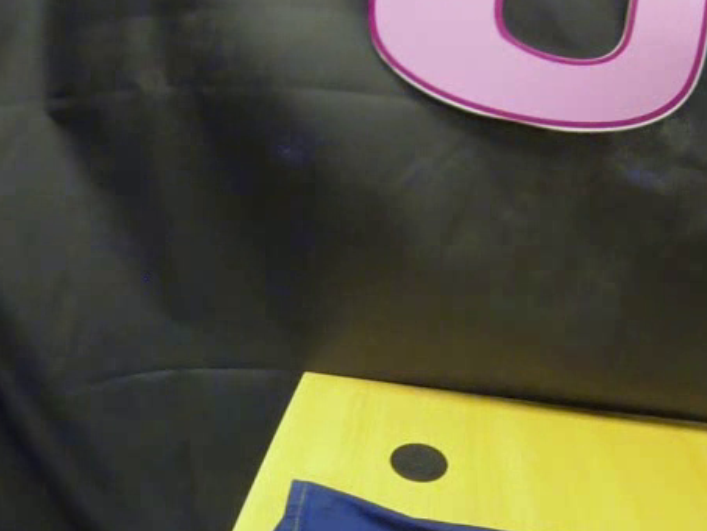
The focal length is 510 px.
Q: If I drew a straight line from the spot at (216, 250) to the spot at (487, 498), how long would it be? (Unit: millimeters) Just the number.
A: 364
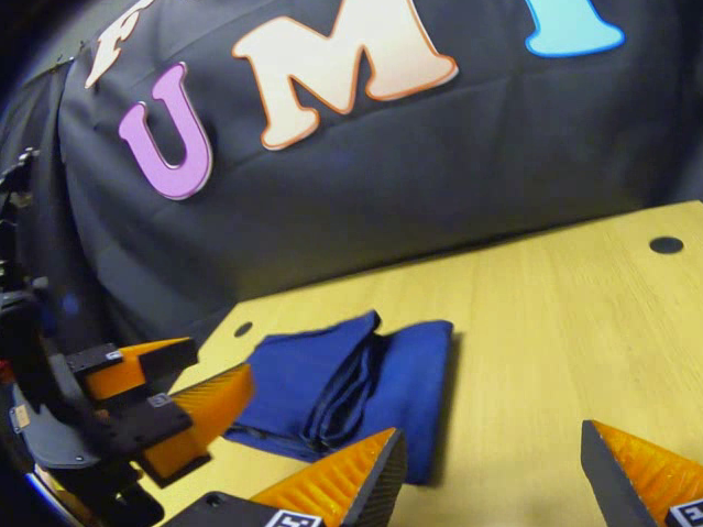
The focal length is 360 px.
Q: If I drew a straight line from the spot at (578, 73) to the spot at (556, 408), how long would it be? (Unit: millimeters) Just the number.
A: 588
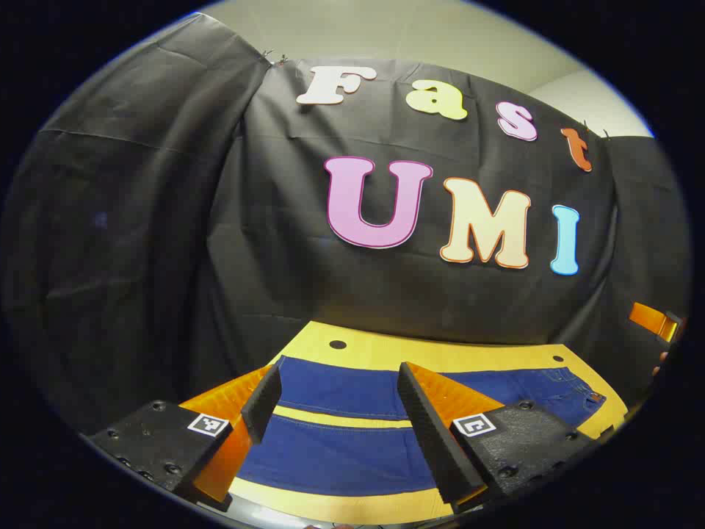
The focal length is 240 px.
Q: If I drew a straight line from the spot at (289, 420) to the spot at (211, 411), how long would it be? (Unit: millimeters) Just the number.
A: 353
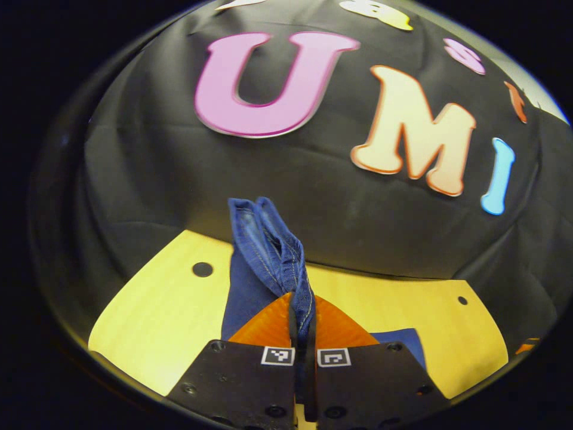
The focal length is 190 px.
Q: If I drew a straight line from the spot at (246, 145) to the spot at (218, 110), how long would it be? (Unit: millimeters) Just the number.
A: 105
